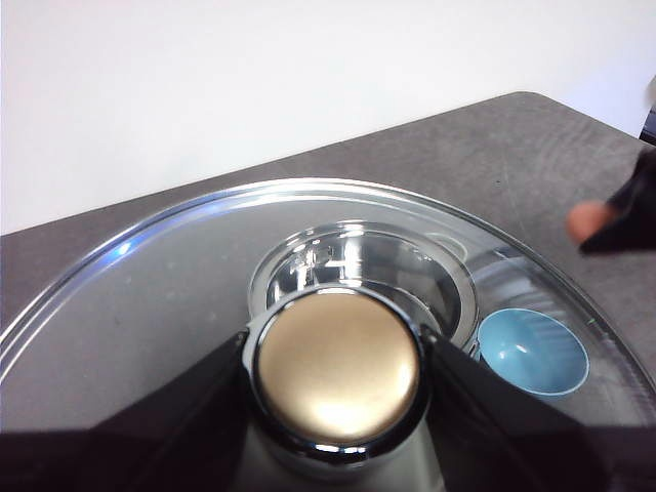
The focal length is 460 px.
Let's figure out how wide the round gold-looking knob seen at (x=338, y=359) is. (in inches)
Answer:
1.4
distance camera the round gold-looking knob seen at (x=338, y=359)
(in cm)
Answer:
10.0
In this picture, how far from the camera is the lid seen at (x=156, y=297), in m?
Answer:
0.191
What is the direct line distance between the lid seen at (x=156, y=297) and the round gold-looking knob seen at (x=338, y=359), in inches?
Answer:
4.6
